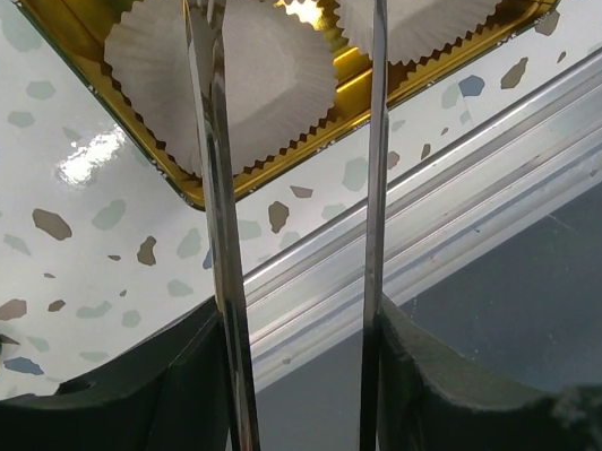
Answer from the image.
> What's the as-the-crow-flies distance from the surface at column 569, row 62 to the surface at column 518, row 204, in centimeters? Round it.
Approx. 9 centimeters
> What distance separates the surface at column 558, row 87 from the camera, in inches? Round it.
Approx. 10 inches
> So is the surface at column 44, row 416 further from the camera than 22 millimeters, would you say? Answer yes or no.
Yes
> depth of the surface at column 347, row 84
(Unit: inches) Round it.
Approx. 8 inches
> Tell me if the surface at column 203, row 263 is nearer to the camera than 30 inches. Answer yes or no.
Yes
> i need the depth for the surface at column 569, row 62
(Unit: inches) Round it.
Approx. 9 inches
